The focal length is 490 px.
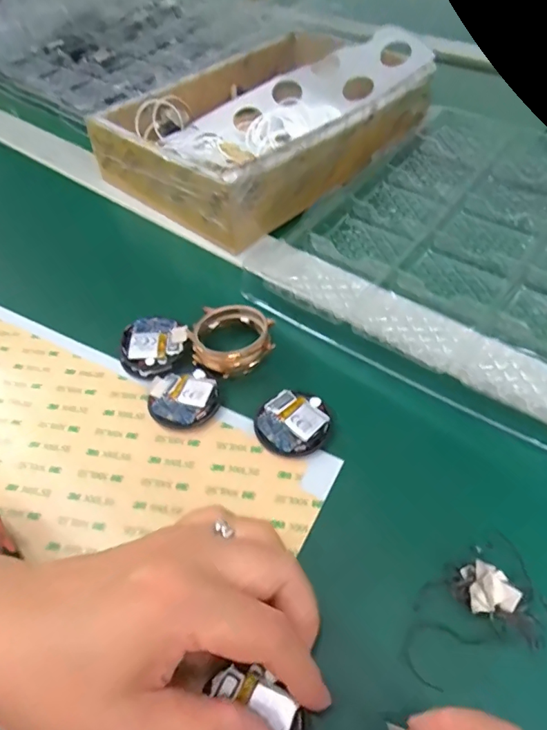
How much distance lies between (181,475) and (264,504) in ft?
0.16

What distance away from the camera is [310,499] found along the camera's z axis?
0.25 meters

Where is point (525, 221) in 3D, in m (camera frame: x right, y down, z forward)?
(0.203, -0.115, 0.392)

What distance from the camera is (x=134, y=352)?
0.984 ft

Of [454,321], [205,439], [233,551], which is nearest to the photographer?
[233,551]

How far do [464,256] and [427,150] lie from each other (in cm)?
15.3

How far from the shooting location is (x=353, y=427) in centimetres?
27.8

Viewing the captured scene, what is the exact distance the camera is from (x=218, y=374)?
0.30 meters

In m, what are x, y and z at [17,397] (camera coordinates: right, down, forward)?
(-0.157, 0.020, 0.300)

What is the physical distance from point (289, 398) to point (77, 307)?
59.8 cm

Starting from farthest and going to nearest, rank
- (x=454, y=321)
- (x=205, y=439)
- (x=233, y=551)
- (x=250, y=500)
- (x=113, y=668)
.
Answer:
(x=454, y=321), (x=205, y=439), (x=250, y=500), (x=233, y=551), (x=113, y=668)

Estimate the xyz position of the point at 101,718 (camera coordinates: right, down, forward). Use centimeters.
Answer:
(-5.6, 11.4, 15.7)

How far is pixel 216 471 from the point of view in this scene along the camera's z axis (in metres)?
0.26

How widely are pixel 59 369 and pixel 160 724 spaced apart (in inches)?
8.42

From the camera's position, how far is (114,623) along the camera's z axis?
161 millimetres

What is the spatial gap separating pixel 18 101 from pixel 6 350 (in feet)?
1.64

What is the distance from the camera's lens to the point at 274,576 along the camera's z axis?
19.2cm

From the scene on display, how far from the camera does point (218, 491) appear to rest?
0.830ft

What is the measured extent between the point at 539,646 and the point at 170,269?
2.103 feet

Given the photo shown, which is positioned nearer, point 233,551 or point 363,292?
point 233,551

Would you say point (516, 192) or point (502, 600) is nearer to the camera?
point (502, 600)

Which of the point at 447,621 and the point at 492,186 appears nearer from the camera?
the point at 447,621

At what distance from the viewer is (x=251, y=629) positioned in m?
0.17
